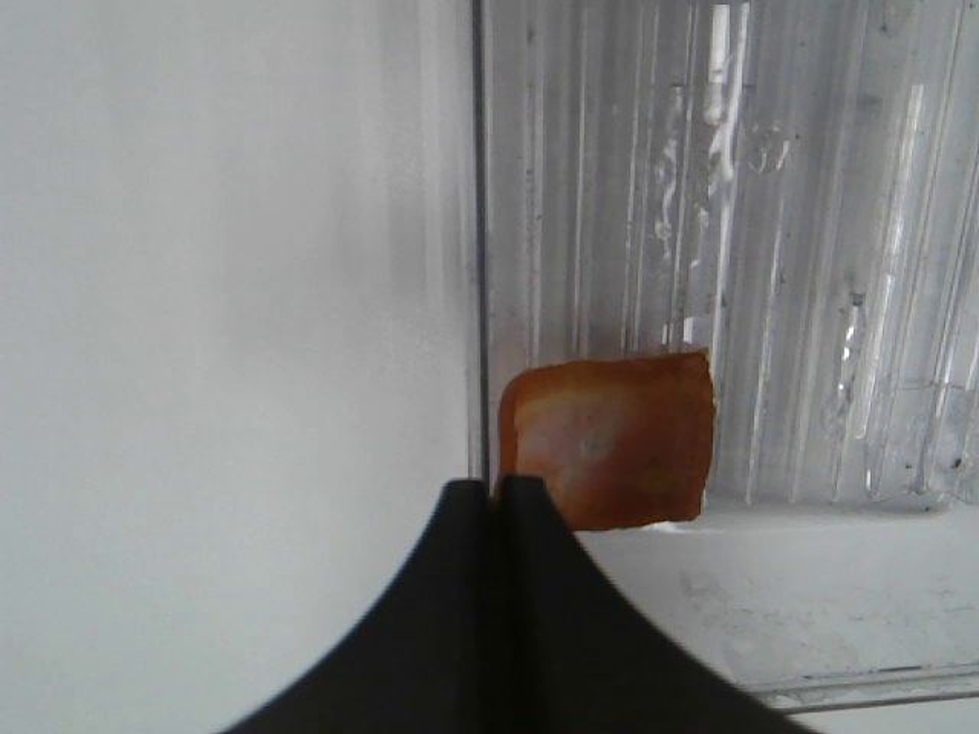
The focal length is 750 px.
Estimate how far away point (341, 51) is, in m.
0.158
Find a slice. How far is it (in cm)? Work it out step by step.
Position in the image: (617, 435)
Edges: (500, 452), (712, 435)
Size in the image = √((712 - 500)² + (452 - 435)²) = 213 px
True size ≈ 5.0 cm
Depth = focal length · true size / size in the image = 750 · 5.0 / 213 = 17.6 cm
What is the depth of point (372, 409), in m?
0.184
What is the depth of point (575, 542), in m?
0.095
